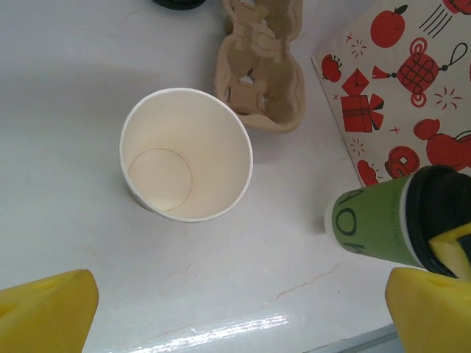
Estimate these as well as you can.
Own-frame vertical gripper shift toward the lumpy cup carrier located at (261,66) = up
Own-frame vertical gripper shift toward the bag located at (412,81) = up
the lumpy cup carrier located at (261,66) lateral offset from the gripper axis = 26 millimetres right
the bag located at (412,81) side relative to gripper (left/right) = right
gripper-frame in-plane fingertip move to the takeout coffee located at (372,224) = 116 millimetres right; 75 millimetres down
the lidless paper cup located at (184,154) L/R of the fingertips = left
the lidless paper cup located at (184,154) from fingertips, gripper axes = 53 millimetres left; 32 millimetres down; 194 millimetres forward
